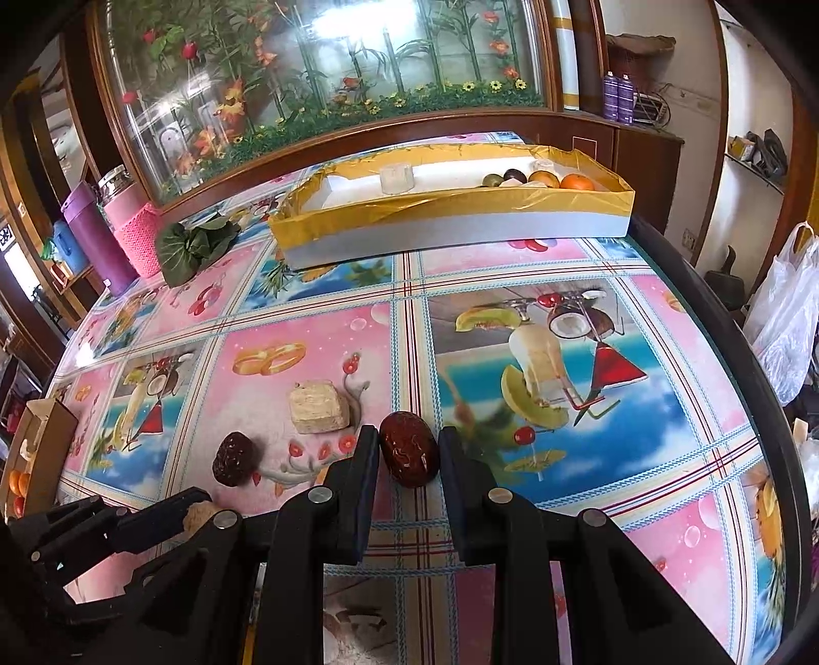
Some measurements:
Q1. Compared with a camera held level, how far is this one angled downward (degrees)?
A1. approximately 46 deg

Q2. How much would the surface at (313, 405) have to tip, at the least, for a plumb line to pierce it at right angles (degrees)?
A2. approximately 17 deg

